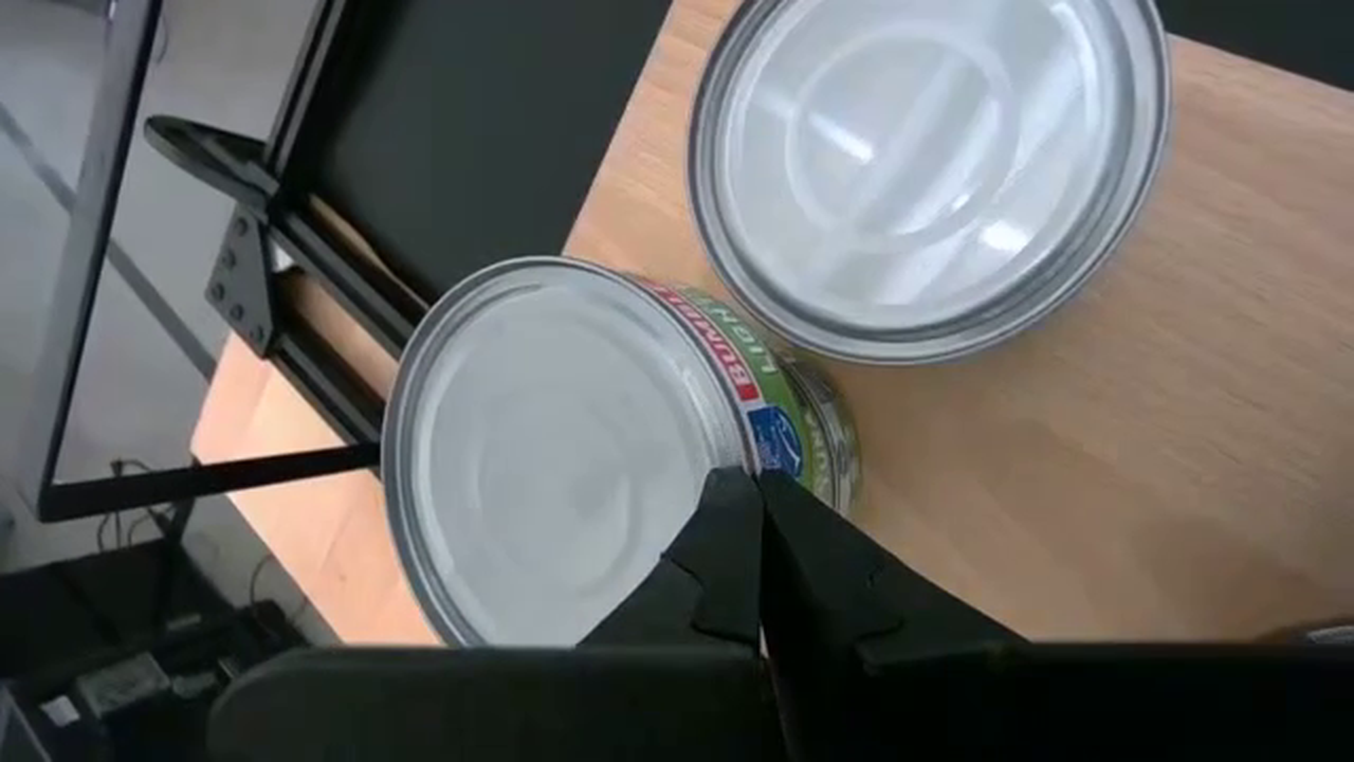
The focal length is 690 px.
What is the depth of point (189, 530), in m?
2.106
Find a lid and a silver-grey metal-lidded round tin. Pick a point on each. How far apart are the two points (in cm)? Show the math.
Lid: pixel (561, 424), depth ≈ 13.0 cm
Silver-grey metal-lidded round tin: pixel (927, 134), depth ≈ 12.5 cm
Gap in the image plane ≈ 8.6 cm
Depth gap = 13.0 - 12.5 = 0.5 cm
Total distance = √(gap in the image plane² + depth gap²) = √(8.6² + 0.5²) = 8.6 cm
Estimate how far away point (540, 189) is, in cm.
30.0
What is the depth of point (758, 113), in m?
0.138
